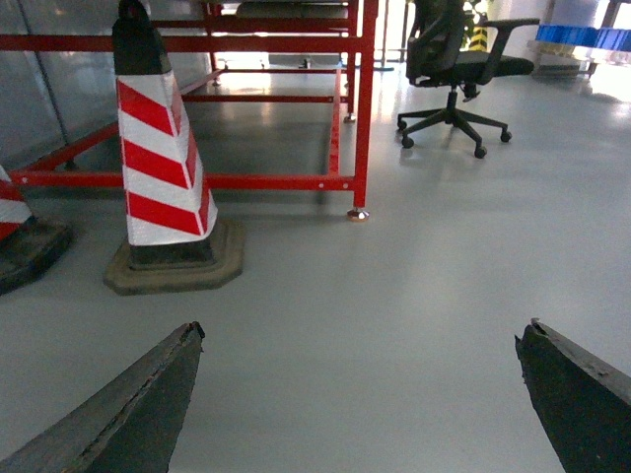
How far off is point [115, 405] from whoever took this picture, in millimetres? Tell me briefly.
The distance from the camera to point [115, 405] is 72 mm.
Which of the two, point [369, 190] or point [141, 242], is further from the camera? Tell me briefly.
Comparing how far point [369, 190] and point [141, 242] are from the camera, the farther is point [369, 190].
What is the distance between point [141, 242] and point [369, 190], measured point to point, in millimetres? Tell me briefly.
The vector from point [141, 242] to point [369, 190] has a length of 896 mm.
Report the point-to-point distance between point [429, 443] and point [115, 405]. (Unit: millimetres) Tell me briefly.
The direct distance between point [429, 443] and point [115, 405] works out to 747 mm.
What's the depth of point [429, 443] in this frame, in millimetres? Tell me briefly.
The camera sees point [429, 443] at a depth of 703 mm.
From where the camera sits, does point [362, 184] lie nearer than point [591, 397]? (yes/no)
no
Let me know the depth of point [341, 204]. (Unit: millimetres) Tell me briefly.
The camera sees point [341, 204] at a depth of 1488 mm.
